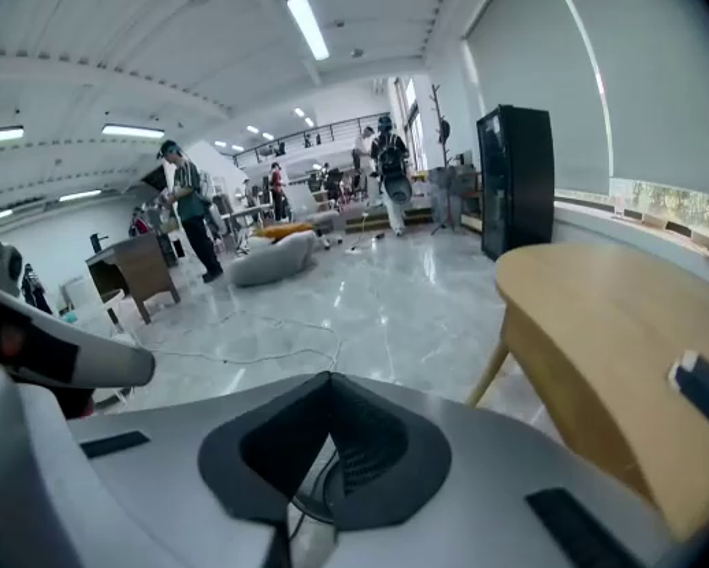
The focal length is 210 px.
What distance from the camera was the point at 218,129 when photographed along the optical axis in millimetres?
2941

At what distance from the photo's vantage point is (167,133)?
97.59 inches

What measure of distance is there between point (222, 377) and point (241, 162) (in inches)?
280.01

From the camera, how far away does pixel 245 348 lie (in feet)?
3.068

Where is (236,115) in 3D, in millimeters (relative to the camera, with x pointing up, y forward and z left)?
(3162, 2805, 2159)

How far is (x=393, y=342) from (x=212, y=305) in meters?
1.444

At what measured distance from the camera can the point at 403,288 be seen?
1.291 meters

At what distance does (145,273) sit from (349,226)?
2.786 metres

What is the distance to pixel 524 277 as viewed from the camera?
284mm

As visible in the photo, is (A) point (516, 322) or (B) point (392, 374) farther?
(B) point (392, 374)

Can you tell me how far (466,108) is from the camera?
1.997 m

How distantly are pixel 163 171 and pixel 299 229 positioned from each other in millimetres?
5143

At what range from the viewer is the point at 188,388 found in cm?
69.1

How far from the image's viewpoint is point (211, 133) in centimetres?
296.5

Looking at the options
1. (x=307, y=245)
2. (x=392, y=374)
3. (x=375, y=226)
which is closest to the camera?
(x=392, y=374)

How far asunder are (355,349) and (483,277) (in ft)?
3.188

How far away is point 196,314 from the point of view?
136.5cm

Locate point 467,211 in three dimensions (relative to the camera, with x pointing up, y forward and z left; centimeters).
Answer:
(92.2, 243.7, -147.4)

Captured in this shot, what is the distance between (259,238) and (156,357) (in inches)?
44.76

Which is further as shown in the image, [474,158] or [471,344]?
[474,158]

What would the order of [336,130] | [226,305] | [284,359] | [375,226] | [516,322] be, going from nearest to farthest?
[516,322], [284,359], [226,305], [375,226], [336,130]

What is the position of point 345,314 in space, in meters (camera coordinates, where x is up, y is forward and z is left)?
(-0.165, 1.117, 0.047)

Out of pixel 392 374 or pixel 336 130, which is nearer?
pixel 392 374
